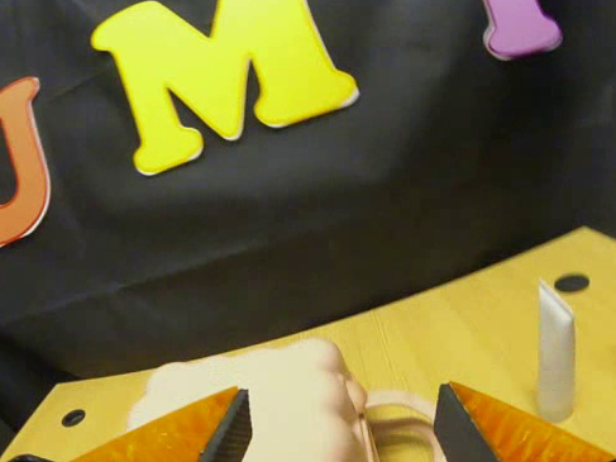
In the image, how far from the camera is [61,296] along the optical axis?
61.9 centimetres

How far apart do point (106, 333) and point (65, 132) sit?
39.0 cm

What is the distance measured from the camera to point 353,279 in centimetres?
60.4

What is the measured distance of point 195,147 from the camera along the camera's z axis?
0.55 meters

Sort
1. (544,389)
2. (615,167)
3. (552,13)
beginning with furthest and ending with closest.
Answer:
(615,167)
(552,13)
(544,389)

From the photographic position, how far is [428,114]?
0.52m

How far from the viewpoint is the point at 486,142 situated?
0.54 m

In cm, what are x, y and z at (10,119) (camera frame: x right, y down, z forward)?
(-53.3, -21.7, 55.0)

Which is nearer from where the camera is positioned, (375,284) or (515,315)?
(515,315)

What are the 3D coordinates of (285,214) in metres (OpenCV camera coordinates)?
(-0.032, -0.026, 0.569)

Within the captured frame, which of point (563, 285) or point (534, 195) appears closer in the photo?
point (563, 285)

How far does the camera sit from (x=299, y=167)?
1.801 ft

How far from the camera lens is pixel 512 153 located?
0.55m

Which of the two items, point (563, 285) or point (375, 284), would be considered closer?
point (563, 285)

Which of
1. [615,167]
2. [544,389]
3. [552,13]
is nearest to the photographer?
[544,389]

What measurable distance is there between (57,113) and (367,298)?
610mm

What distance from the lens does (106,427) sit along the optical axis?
0.51 m

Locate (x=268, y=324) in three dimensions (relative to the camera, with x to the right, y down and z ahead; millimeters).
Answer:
(-64, 169, 629)

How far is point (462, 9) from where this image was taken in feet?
1.55

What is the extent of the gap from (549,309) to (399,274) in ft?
1.17

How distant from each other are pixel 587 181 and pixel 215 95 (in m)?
0.62

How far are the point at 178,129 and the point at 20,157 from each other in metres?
0.32

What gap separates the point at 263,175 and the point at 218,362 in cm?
30.6
